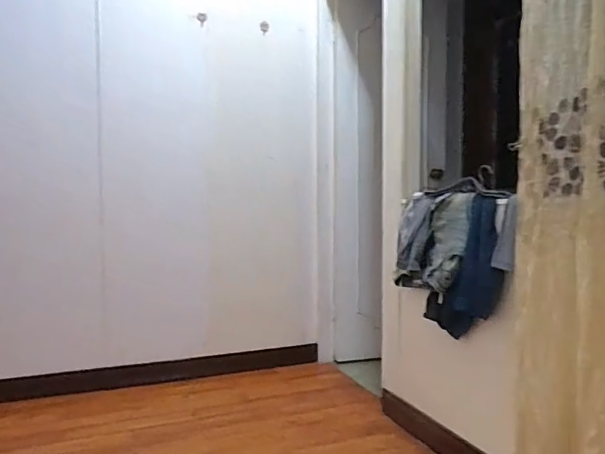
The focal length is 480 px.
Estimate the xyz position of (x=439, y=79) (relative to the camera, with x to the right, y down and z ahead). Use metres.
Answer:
(0.681, -0.734, 2.404)

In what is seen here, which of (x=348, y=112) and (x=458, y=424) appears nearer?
(x=458, y=424)

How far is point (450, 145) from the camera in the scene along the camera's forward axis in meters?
2.439

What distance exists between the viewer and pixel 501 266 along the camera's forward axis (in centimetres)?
124.1

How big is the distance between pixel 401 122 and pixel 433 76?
849 millimetres

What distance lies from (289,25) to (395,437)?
5.926ft

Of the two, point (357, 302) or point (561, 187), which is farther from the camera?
point (357, 302)

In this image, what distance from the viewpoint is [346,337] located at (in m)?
2.271

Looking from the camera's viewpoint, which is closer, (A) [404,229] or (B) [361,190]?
(A) [404,229]

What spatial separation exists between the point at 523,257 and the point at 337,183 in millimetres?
1272

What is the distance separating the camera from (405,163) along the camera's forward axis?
1.692 metres

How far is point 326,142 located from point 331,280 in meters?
0.661

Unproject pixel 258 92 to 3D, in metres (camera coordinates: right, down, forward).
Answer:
(-0.206, -0.643, 2.303)

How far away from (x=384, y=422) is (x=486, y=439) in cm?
49.6

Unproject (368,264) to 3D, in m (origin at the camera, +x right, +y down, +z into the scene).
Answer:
(0.323, 0.184, 2.343)

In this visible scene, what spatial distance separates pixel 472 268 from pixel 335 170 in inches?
43.88

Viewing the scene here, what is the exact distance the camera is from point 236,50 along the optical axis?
223.6 centimetres

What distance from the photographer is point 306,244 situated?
91.67 inches

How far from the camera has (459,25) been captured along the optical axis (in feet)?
8.072

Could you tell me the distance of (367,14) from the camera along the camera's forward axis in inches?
88.35

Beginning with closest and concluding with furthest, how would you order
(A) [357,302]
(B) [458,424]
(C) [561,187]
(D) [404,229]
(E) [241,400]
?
(C) [561,187] → (B) [458,424] → (D) [404,229] → (E) [241,400] → (A) [357,302]

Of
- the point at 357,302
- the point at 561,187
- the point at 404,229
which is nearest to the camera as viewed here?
the point at 561,187

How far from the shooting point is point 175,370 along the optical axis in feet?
7.146
